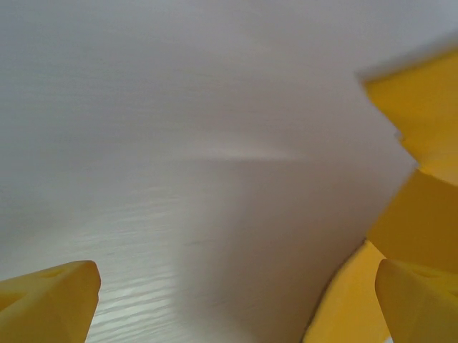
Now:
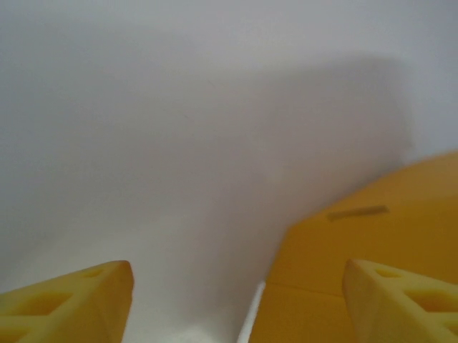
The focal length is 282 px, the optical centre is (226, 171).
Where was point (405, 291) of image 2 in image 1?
on the gripper
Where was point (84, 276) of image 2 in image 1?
on the gripper
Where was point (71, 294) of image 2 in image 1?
on the gripper
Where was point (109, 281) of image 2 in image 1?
on the gripper
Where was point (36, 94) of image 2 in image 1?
out of view
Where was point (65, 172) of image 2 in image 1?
out of view
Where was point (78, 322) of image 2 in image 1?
on the gripper
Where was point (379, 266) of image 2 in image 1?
on the gripper
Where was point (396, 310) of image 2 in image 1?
on the gripper
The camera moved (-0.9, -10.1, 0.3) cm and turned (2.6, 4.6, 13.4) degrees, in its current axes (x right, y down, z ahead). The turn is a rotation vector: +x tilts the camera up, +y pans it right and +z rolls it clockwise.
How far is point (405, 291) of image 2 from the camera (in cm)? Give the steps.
Match in image 1: it moves with the camera, so can't triangulate
Estimated depth ≈ 6.8 cm
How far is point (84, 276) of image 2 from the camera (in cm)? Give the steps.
Match in image 1: it moves with the camera, so can't triangulate
Estimated depth ≈ 7.9 cm
